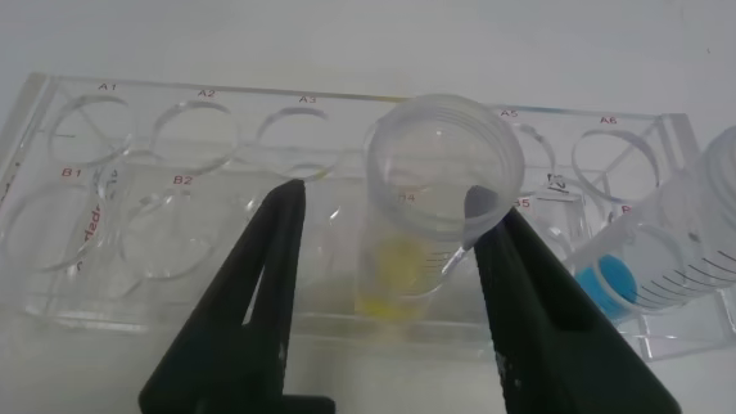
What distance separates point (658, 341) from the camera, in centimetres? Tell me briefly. The camera is 19.0 cm from point (658, 341).
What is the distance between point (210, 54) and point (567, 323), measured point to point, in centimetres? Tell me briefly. ~24.9 cm
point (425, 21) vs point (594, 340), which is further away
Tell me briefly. Point (425, 21) sits farther back.
